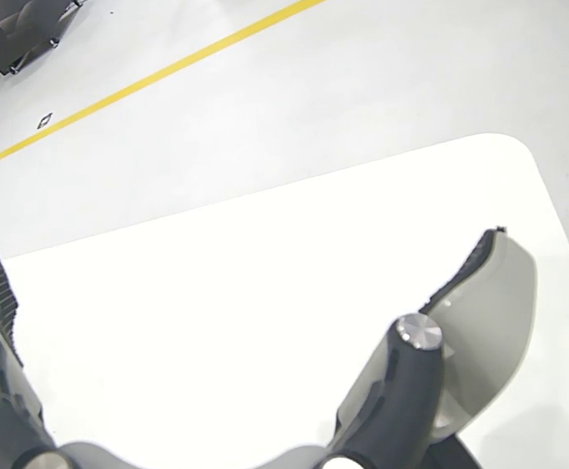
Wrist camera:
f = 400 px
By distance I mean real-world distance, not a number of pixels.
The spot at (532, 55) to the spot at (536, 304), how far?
From the spot at (532, 55) to the spot at (536, 304) it is 111.2 centimeters.
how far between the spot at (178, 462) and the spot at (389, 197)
The spot at (178, 462) and the spot at (389, 197) are 25.8 centimeters apart.
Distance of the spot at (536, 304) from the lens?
The distance between the lens and the spot at (536, 304) is 25.0 centimeters.
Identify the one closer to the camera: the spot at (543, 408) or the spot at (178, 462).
Weighing the spot at (543, 408) against the spot at (178, 462) for camera distance, the nearer is the spot at (543, 408).
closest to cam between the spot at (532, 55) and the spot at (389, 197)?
Between the spot at (532, 55) and the spot at (389, 197), the one that comes first in depth is the spot at (389, 197).
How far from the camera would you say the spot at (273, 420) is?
Seen from the camera, the spot at (273, 420) lies at a depth of 28.2 centimeters.
